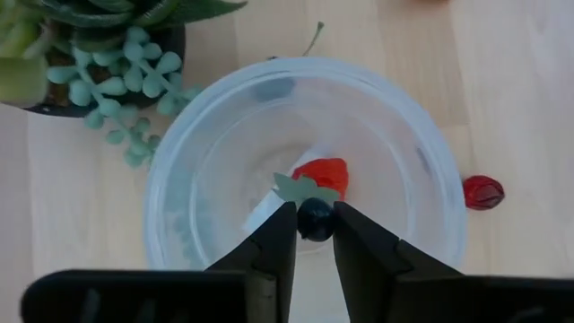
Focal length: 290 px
Tell me the distance from the camera to the berry near (316,220). Use millimetres. 97 millimeters.
